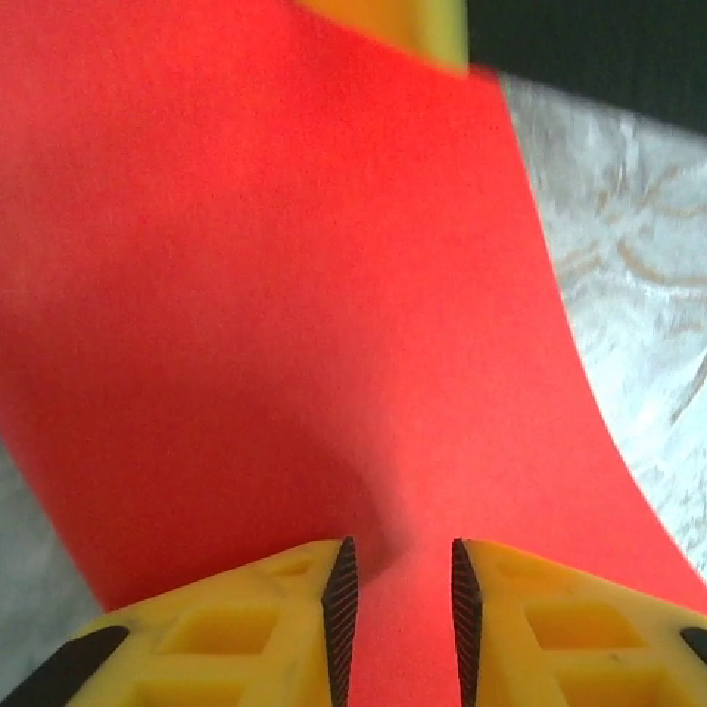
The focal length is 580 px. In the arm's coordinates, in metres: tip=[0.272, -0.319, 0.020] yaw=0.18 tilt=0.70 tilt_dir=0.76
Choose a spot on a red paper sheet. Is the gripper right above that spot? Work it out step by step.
Red paper sheet: pixel (234, 280)
Going straight down, the gripper lands at: (373, 553)
Offset right in the picture ≈ -0.025 m
Offset up in the picture ≈ 0.047 m
Picture right, in the arm's axes = (cos(yaw), sin(yaw)) = (cos(0.18), sin(0.18)) = (0.984, 0.179)
Picture up, in the arm's axes = (-sin(yaw), cos(yaw)) = (-0.179, 0.984)
Move = offset right × picture right + offset up × picture up = -0.025 × (0.984, 0.179) + 0.047 × (-0.179, 0.984) = (-0.033, 0.042) m
Target = tip + move = (0.272, -0.319) + (-0.033, 0.042) = (0.239, -0.277) m
Distance to move = √((-0.033)² + 0.042²) = 0.053 m
Lined up (within 0.02 m)? 0.053 ≥ 0.02, so no
